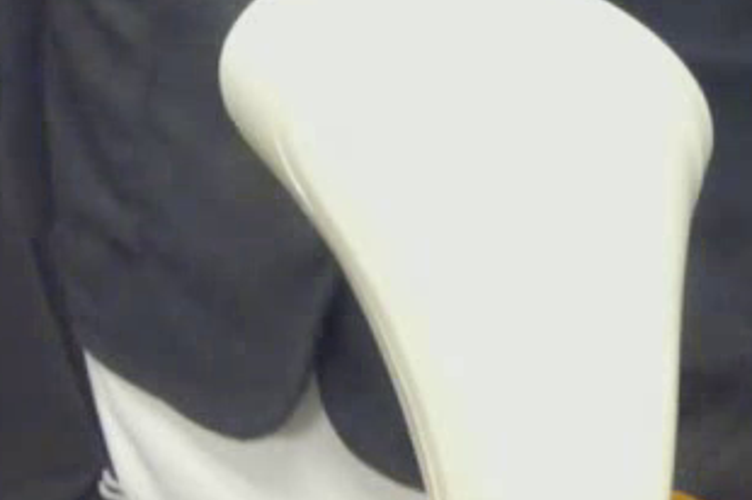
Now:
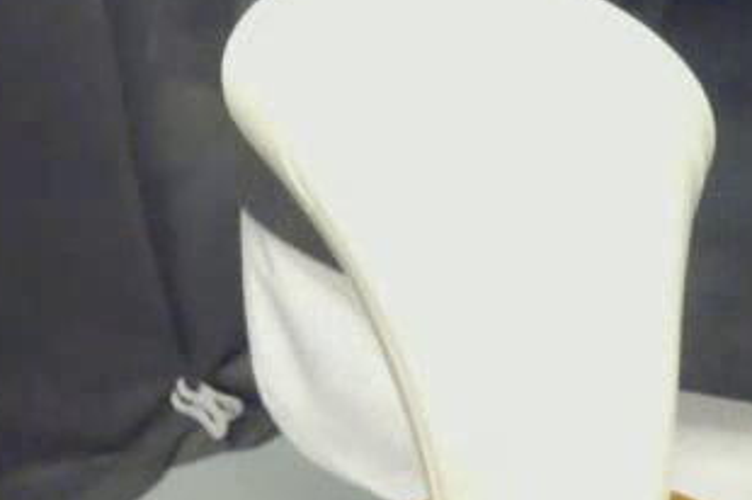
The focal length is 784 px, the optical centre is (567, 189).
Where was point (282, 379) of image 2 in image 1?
[143, 488]
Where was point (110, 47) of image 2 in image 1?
[7, 156]
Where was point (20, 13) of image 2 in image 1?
out of view
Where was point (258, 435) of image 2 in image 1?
out of view
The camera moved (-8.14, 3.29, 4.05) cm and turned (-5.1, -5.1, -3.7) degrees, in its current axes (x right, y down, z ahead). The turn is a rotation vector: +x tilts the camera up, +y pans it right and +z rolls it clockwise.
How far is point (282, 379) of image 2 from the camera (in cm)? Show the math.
In image 1: (143, 488)
Lens distortion: too large to triangulate
Estimated depth ≈ 41.2 cm
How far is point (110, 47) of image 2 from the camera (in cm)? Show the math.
In image 1: (7, 156)
Lens distortion: too large to triangulate
Estimated depth ≈ 86.6 cm
